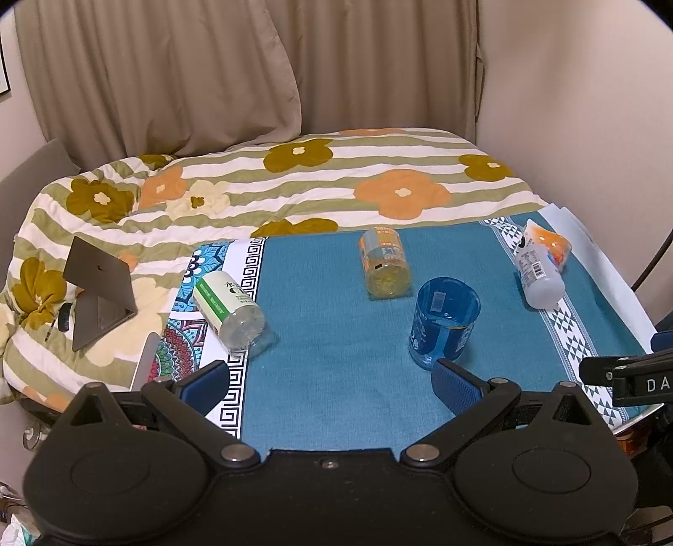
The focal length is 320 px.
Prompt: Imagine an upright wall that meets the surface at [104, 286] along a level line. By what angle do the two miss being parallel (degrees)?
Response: 31

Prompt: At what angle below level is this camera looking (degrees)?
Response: 45

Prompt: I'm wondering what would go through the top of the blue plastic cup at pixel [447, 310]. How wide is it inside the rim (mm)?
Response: 58

